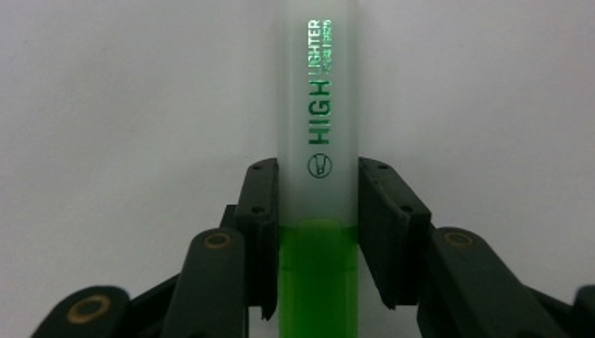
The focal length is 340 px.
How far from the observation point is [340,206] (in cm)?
8.8

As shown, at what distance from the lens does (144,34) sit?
12.3cm

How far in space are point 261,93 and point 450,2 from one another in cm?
7.6

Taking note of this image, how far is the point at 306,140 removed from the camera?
0.289 ft

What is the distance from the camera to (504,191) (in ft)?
0.393

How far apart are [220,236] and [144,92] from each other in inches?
3.08

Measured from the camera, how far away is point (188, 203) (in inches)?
4.78

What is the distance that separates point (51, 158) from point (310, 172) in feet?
0.331

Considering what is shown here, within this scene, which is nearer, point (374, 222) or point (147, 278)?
point (374, 222)

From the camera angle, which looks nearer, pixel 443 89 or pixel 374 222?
pixel 374 222

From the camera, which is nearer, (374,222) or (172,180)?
(374,222)

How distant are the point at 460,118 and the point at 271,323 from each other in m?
0.094

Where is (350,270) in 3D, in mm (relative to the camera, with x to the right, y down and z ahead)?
(14, 26, 89)

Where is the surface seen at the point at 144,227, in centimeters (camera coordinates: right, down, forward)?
(-5.6, 2.1, 12.1)

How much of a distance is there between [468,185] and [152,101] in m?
0.118

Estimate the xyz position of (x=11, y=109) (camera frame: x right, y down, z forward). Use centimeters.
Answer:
(-10.8, -2.2, 12.3)

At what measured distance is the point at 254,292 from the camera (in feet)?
0.246

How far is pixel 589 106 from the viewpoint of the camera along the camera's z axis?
120 millimetres

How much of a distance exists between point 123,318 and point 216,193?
0.068 m

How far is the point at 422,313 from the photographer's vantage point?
0.073 meters

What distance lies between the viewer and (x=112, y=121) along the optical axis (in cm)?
12.2
